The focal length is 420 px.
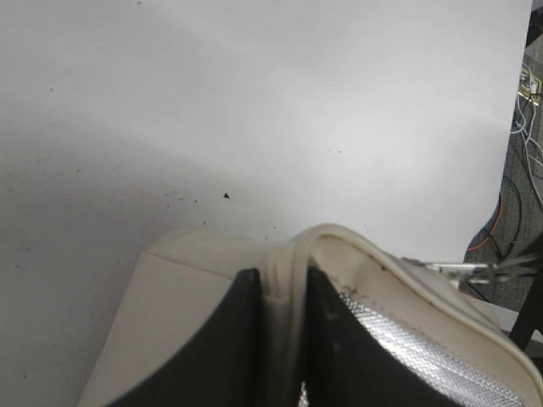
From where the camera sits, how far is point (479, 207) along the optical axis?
0.347m

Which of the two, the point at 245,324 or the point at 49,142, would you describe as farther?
the point at 49,142

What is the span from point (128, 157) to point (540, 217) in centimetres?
163.9

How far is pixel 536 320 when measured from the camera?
45.7cm

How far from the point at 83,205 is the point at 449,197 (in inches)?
10.45

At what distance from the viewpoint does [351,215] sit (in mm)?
294

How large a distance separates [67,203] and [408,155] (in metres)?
0.237

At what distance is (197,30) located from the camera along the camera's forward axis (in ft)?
0.863

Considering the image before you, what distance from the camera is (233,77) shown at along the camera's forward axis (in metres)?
0.269

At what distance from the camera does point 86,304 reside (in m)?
0.218

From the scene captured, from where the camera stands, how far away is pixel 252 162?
267 millimetres

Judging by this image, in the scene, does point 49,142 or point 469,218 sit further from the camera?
point 469,218

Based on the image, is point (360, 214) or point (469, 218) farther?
point (469, 218)

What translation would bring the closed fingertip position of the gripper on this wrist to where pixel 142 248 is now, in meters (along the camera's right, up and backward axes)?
(-0.074, 0.003, -0.113)

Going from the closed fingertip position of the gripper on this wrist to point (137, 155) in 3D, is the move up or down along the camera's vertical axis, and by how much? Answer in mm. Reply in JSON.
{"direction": "up", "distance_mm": 55}

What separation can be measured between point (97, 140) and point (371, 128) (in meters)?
0.188

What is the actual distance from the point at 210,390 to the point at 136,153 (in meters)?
0.193

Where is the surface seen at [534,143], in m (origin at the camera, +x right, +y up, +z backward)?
(0.955, 0.166, -1.528)

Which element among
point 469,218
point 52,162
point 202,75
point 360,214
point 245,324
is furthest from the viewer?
point 469,218

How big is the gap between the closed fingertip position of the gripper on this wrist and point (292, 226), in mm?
153

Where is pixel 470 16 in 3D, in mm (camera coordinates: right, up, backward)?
(174, 151, -369)

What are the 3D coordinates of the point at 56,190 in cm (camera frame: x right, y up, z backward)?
(-11.2, 0.0, -22.0)

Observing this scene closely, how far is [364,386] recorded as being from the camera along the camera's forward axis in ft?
0.220

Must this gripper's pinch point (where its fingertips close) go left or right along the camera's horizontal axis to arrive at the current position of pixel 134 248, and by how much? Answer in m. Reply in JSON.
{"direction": "left", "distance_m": 0.079}

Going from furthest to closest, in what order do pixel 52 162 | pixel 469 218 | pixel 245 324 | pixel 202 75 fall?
pixel 469 218 > pixel 202 75 > pixel 52 162 > pixel 245 324

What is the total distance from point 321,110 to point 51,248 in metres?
0.187

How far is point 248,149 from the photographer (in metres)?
0.267
